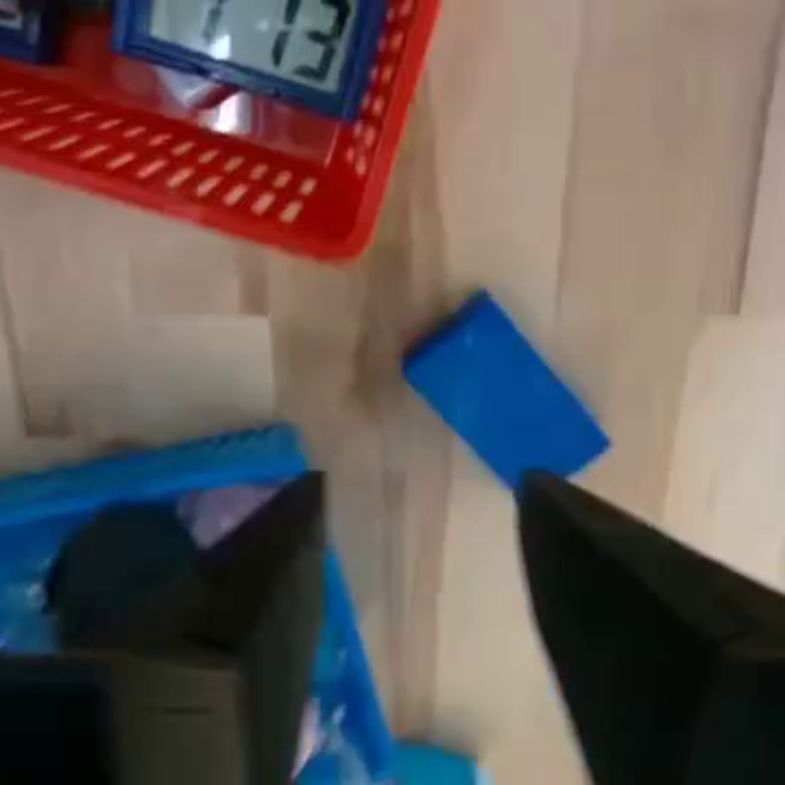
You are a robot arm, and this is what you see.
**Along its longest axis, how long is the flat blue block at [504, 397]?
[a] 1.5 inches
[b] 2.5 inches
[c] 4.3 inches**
[b]

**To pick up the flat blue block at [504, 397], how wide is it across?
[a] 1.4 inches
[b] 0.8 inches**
[a]

